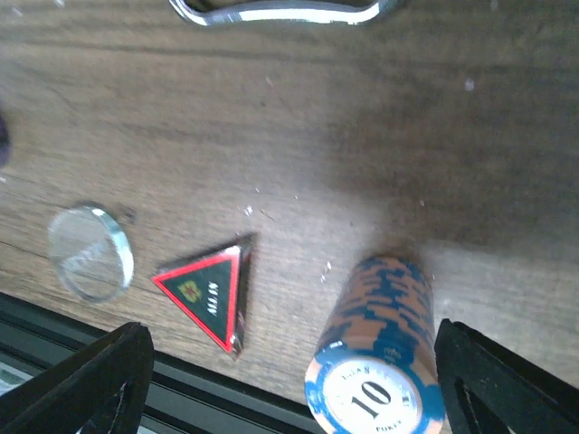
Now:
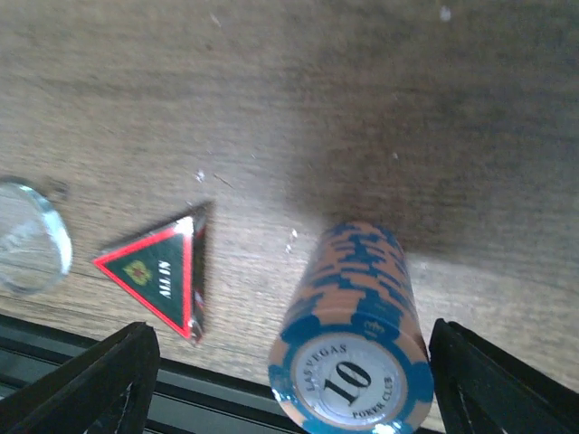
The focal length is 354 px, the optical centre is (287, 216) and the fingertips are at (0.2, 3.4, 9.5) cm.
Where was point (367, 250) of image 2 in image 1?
[392, 285]
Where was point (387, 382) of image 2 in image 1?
[405, 400]
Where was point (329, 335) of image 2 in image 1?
[355, 358]
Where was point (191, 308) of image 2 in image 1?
[233, 326]
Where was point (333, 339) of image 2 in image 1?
[358, 362]
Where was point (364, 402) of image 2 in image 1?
[385, 418]
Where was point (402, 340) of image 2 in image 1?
[416, 365]
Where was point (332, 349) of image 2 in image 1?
[358, 370]
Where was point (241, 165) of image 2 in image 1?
[284, 203]
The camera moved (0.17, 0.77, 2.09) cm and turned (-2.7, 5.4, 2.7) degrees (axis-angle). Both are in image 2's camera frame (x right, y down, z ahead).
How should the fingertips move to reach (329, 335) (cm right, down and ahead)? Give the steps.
Same point in image 1: (355, 358)
Lens distortion: small
With the camera's turn undone = (355, 358) rotated by (2.7, -5.4, -2.7) degrees = (326, 335)
Parallax in x = 326 - 329 = -3 px, too small to triangulate
Depth by eye ~ 8.2 cm
Right of the camera = (x - centre x) * depth / focal length = (329 - 287) * 8.2 / 354 = 1.0 cm
Down from the camera = (y - centre y) * depth / focal length = (335 - 216) * 8.2 / 354 = 2.8 cm
Offset = (right, down, depth) - fingertips = (1.0, 2.8, 8.2) - (0.2, 3.4, 9.5) = (0.8, -0.6, -1.3) cm
Is that point where the fingertips would close? maybe
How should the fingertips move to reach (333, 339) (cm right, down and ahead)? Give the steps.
Same point in image 1: (358, 362)
Lens distortion: small
With the camera's turn undone = (358, 362) rotated by (2.7, -5.4, -2.7) degrees = (329, 338)
Parallax in x = 329 - 333 = -4 px, too small to triangulate
Depth by eye ~ 8.2 cm
Right of the camera = (x - centre x) * depth / focal length = (333 - 287) * 8.2 / 354 = 1.1 cm
Down from the camera = (y - centre y) * depth / focal length = (339 - 216) * 8.2 / 354 = 2.8 cm
Offset = (right, down, depth) - fingertips = (1.1, 2.8, 8.2) - (0.2, 3.4, 9.5) = (0.9, -0.6, -1.3) cm
Is that point where the fingertips would close? maybe
